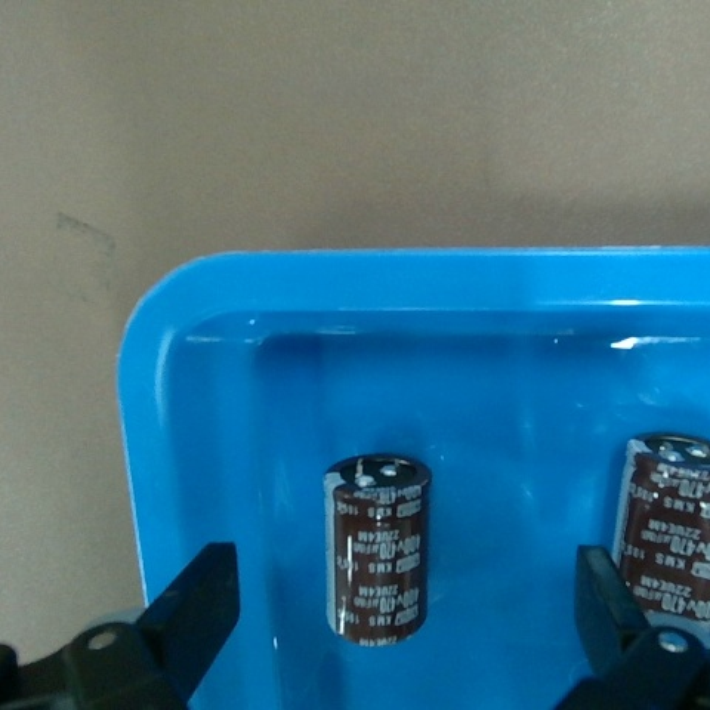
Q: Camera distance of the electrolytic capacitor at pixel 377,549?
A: ~15.0cm.
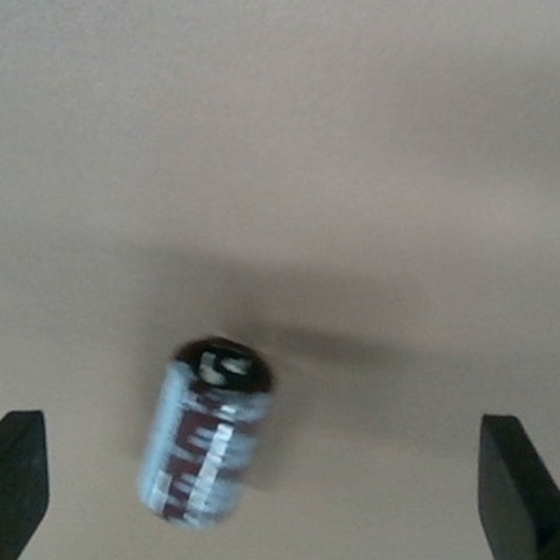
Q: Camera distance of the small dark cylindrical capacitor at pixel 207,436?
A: ~20.2cm.
